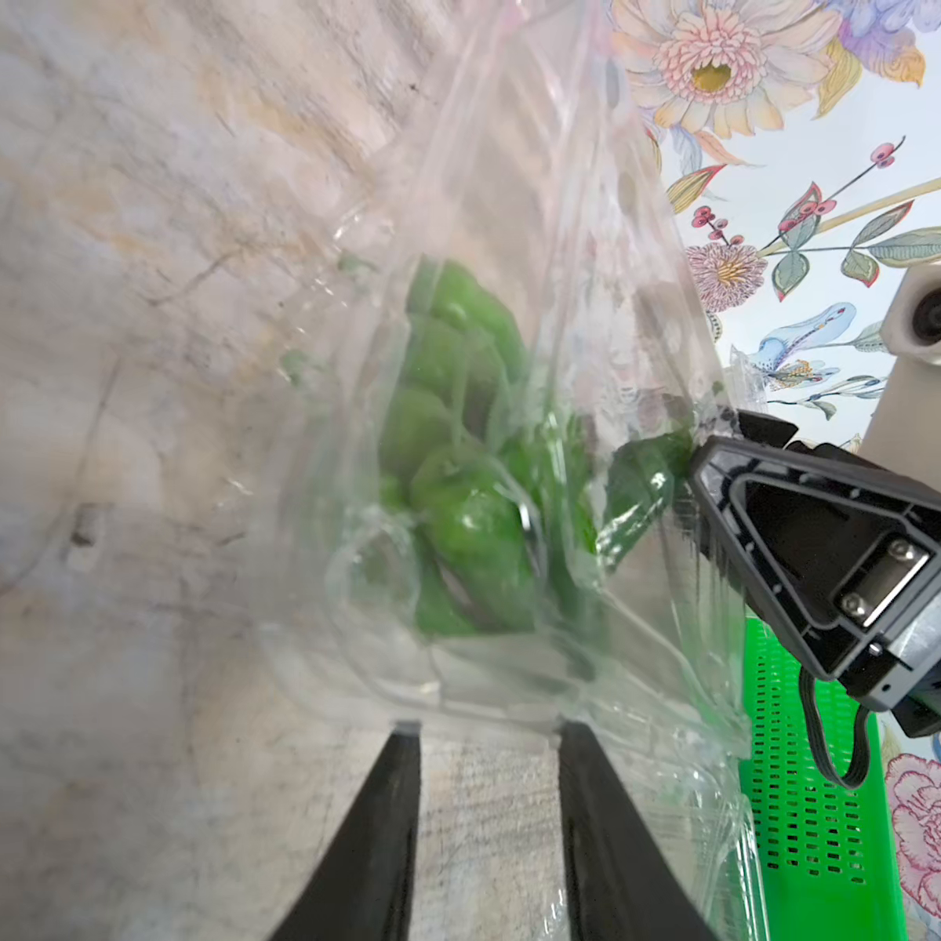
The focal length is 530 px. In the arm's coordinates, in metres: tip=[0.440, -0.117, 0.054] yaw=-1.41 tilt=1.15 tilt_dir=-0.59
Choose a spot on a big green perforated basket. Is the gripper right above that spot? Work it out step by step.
Big green perforated basket: pixel (831, 887)
Where the gripper would land: (329, 728)
Gap right in the image ≈ 0.343 m
Gap up in the image ≈ -0.133 m
Image right, in the arm's axes = (cos(yaw), sin(yaw)) = (cos(-1.41), sin(-1.41)) = (0.160, -0.987)
Image up, in the arm's axes = (-sin(yaw), cos(yaw)) = (0.987, 0.160)
Move = gap right · image right + gap up · image up = 0.343 · (0.160, -0.987) + (-0.133) · (0.987, 0.160) = (-0.076, -0.360) m
New position = tip + move = (0.440, -0.117) + (-0.076, -0.360) = (0.364, -0.477) m
Length of the move = √((-0.076)² + (-0.360)²) = 0.368 m
Lined up (within 0.02 m)? 0.368 ≥ 0.02, so no
